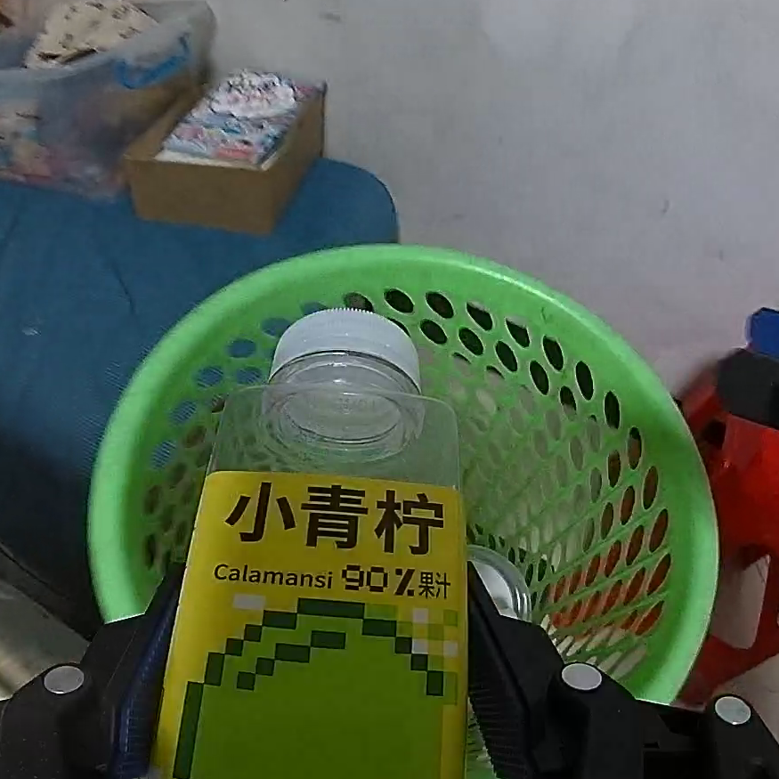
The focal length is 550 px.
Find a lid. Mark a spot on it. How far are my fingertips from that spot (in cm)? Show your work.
Where the fingertips would meet: pixel (316, 579), depth: about 13.1 cm
Lid: pixel (330, 329), depth: about 12.9 cm
Ahead = object depth - fingertip depth = 12.9 - 13.1 = -0.2 cm
Right of the fingertips: about 0.3 cm
Down from the fingertips: about -6.0 cm
Straight-line distance = sqrt(ahead^2 + right^2 + down^2) = sqrt((-0.2)^2 + 0.3^2 + (-6.0)^2) = 6.0 cm
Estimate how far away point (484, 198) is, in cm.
75.3
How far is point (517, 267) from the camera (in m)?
0.820
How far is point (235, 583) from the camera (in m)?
0.089
